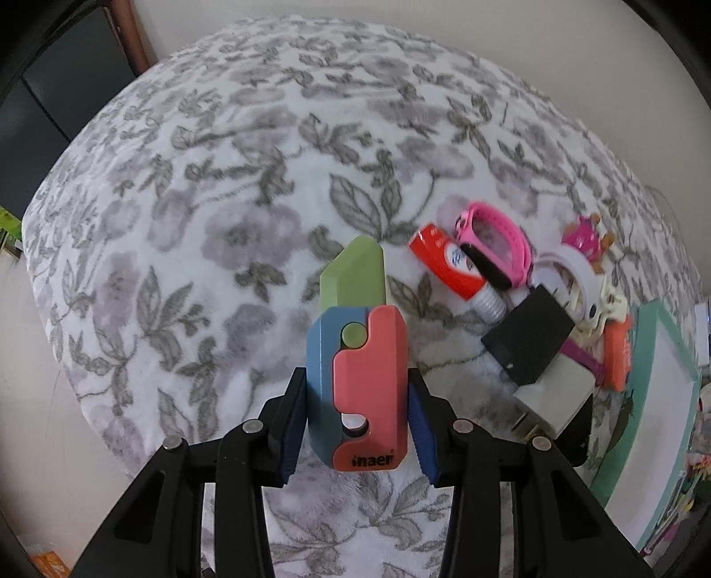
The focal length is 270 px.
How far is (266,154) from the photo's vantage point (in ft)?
0.63

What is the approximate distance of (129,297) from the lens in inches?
6.29

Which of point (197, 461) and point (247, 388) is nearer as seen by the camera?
point (197, 461)

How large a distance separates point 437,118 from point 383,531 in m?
0.34

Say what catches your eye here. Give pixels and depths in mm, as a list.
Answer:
- floral blanket (200, 200): 181 mm

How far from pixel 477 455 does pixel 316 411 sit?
0.06 meters

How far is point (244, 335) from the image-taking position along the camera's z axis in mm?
157

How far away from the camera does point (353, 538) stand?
0.13 m

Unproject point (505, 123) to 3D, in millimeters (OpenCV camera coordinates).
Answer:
(168, -202, 220)

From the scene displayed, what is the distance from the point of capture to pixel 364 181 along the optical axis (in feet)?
0.61

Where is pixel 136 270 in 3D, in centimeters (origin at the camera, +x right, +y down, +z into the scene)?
(-17.4, -2.8, 16.6)

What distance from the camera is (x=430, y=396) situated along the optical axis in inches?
3.67

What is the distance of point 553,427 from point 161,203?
0.33m

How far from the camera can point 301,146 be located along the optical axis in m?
0.20

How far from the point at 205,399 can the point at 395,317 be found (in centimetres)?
12.8

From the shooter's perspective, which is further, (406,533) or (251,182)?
(251,182)

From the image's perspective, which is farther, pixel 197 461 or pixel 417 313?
pixel 417 313

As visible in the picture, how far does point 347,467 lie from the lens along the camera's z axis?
95mm
